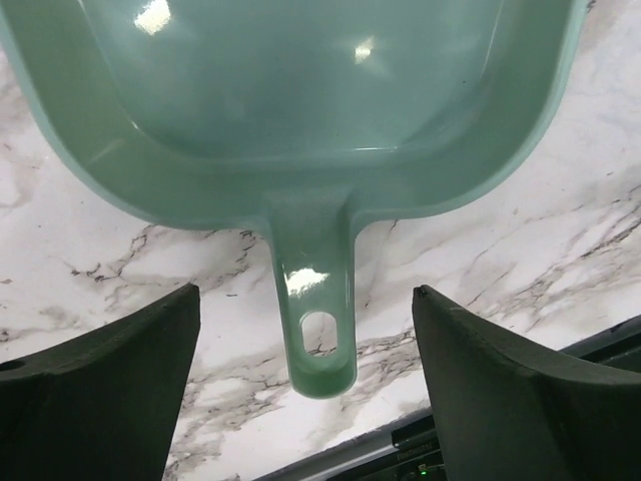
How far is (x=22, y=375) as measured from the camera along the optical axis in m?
0.07

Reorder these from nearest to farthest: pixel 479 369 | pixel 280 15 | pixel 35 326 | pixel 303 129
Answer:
1. pixel 479 369
2. pixel 280 15
3. pixel 303 129
4. pixel 35 326

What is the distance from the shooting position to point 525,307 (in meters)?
0.20

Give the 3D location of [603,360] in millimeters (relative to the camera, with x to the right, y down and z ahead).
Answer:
(174, 71, 240)

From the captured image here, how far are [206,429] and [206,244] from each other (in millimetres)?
172

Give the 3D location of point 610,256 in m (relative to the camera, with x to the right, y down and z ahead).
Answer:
(0.133, 0.005, 0.180)

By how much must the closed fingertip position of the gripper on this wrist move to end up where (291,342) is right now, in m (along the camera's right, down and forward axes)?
(-0.005, 0.018, -0.002)

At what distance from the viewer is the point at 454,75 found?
0.12 m

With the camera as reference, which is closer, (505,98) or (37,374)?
(37,374)

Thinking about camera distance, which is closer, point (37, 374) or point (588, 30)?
point (37, 374)

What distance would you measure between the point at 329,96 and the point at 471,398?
98mm

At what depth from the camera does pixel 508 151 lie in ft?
0.37

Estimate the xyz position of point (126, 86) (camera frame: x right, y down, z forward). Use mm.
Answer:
(-62, -50, 123)

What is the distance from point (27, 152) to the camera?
0.14 meters

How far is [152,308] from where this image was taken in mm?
117

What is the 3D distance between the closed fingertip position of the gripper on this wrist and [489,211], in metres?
0.08

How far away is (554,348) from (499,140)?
0.534ft

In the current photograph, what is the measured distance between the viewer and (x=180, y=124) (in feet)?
0.43

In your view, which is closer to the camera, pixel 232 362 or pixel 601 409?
pixel 601 409

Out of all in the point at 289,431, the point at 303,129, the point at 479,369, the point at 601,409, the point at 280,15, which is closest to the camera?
the point at 601,409

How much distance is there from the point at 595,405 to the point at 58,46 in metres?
0.14

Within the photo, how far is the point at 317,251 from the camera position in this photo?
130mm

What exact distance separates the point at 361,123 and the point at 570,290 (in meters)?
0.14

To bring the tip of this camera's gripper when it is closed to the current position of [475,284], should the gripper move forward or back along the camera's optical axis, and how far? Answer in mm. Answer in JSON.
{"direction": "forward", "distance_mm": 39}

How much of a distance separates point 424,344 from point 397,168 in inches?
2.44

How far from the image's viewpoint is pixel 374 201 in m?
0.13

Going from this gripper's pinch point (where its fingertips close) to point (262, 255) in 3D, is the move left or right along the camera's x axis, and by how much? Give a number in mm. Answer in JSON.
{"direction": "left", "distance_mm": 20}
